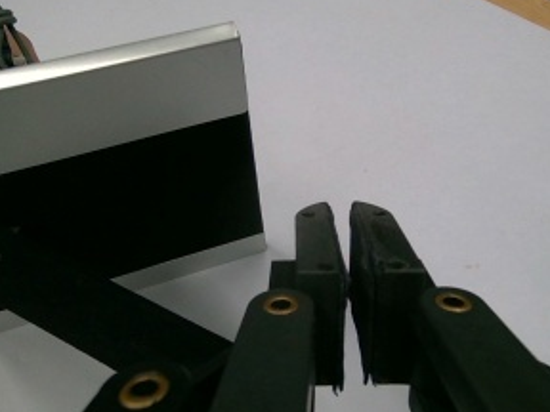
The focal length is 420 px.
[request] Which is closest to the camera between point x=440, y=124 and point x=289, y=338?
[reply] point x=289, y=338
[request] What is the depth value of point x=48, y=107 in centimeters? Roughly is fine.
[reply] 12
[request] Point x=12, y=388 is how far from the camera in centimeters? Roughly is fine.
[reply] 22
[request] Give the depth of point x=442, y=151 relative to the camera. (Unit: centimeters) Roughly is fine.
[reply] 29
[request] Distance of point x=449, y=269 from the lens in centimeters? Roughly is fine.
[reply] 23
